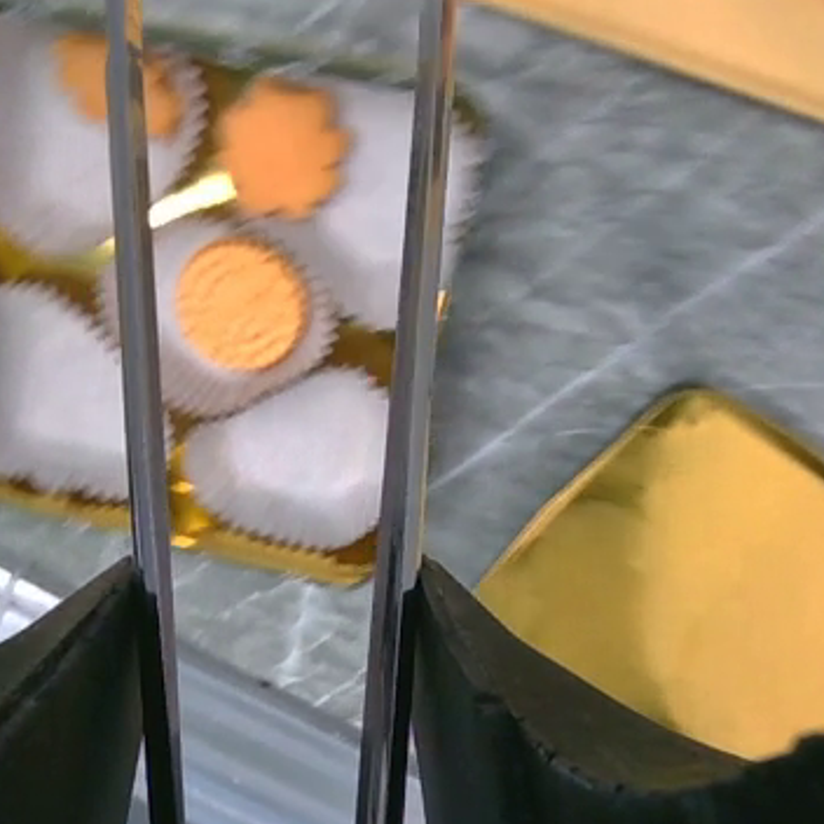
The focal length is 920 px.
### Which edge of the photo, right or left, is the yellow tray at x=710, y=574 farther from? Return JSON.
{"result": "left"}

### For a narrow frame that holds only half the photo, left or right, which half should go in so the orange cookie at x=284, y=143 is excluded? Return JSON.
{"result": "right"}

